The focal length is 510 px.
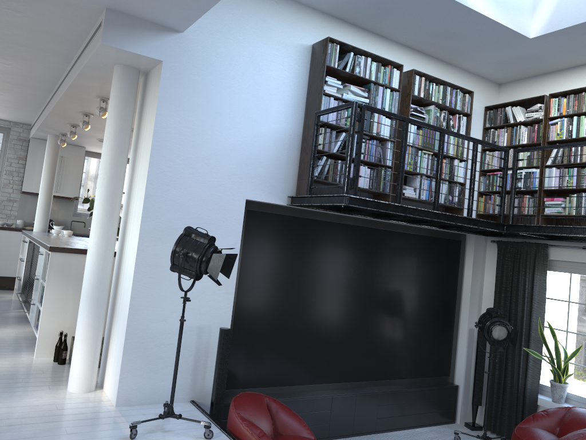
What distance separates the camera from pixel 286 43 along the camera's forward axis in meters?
5.18

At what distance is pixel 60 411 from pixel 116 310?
936 mm

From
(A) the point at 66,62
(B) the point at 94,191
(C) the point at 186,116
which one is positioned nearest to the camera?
(C) the point at 186,116

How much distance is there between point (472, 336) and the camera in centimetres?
663

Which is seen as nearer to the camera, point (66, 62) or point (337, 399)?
point (337, 399)

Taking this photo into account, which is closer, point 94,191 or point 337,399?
point 337,399

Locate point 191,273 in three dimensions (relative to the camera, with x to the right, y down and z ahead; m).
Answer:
(-0.78, 0.57, 3.90)

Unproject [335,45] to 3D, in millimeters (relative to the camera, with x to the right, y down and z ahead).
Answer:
(438, -1580, 5205)

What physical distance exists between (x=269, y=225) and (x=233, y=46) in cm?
179

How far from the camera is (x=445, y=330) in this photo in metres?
6.53

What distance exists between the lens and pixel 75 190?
10458 millimetres

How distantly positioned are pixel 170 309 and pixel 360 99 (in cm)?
281

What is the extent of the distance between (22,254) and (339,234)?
248 inches

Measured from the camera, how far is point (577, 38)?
5343 millimetres

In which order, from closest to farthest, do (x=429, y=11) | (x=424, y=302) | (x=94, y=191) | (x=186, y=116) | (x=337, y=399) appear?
1. (x=186, y=116)
2. (x=429, y=11)
3. (x=337, y=399)
4. (x=424, y=302)
5. (x=94, y=191)

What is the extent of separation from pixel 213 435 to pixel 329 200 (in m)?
2.14

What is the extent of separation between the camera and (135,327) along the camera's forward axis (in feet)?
14.3

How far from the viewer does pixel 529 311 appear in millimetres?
6020

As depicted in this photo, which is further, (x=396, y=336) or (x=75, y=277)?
(x=396, y=336)

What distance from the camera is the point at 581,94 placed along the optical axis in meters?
5.72

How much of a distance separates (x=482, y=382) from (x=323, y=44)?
15.0 feet

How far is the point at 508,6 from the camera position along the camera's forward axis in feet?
17.3

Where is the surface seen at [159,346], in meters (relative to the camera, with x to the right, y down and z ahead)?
(-1.17, 1.29, 4.46)
